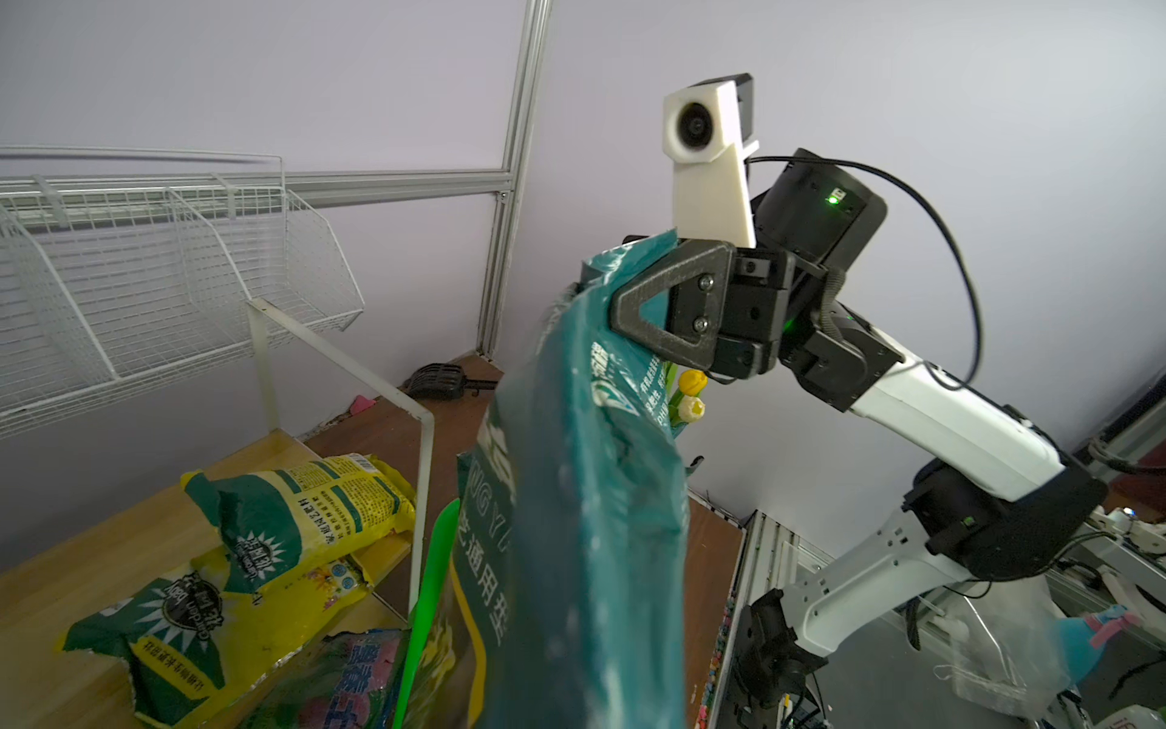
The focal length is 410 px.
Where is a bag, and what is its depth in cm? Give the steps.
Location: (293, 517)
Edge pixels: (294, 467), (306, 570)
Apparent span = sqrt((306 - 294)^2 + (570 - 467)^2) = 104 px
Real span: about 8.4 cm
Depth = focal length * real span / apparent span = 410 * 8.4 / 104 = 33.1 cm
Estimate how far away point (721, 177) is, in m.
0.197
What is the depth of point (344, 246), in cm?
63.3
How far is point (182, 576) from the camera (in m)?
0.277
